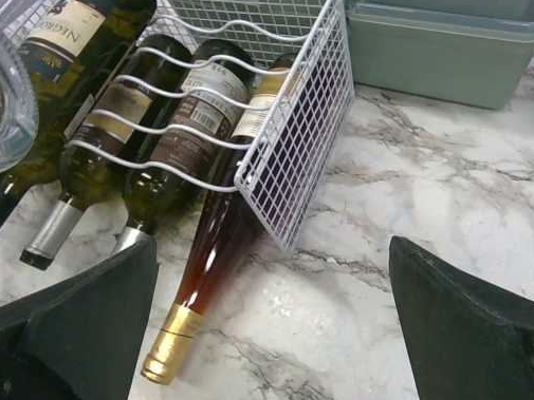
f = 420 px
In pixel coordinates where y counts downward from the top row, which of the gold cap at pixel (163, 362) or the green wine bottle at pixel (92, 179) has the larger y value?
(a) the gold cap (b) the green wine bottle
a
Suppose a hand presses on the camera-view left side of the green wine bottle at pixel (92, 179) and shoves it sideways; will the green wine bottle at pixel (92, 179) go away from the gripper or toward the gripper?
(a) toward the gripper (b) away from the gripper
a
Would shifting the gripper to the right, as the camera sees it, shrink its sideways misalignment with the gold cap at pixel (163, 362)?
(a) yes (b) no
b
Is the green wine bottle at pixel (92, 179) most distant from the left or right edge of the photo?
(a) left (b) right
b
